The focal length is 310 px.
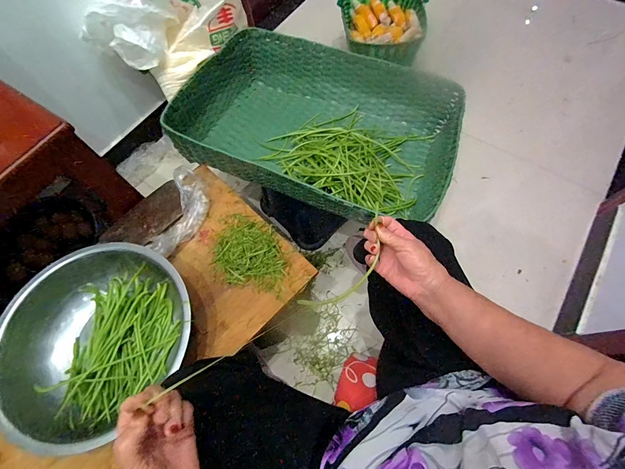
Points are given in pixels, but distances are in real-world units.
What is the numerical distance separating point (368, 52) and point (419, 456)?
1.090 m

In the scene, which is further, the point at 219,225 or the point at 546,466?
the point at 219,225

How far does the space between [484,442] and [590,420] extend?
9.1 cm

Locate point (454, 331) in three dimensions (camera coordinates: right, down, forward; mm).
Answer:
(173, 118, 365)

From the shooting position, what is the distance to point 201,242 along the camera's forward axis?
695 mm

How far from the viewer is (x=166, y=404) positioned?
0.297 metres

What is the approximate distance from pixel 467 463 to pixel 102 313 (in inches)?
26.38

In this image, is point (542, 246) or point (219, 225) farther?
point (542, 246)

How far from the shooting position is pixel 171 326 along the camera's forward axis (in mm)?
620

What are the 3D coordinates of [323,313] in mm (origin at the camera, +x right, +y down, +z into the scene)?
(33, 223, 860)

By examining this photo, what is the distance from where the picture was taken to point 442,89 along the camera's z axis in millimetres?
775

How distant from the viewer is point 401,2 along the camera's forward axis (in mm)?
1115

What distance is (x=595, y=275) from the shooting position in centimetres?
74.6

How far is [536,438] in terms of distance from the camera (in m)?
0.241

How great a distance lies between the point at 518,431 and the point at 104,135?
1239 millimetres

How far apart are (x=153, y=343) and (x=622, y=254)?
1062 millimetres

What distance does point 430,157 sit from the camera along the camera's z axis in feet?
2.692

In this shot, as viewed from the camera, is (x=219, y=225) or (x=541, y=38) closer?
(x=219, y=225)

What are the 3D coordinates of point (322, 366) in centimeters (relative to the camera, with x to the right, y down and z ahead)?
(2.8, 35.1, 81.3)

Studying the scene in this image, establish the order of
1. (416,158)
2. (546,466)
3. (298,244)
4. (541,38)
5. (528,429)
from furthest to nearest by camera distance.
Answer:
(541,38) → (298,244) → (416,158) → (528,429) → (546,466)

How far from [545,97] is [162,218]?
1495mm

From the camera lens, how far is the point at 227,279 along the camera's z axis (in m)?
0.653

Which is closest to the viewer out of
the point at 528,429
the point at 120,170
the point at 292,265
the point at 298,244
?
the point at 528,429
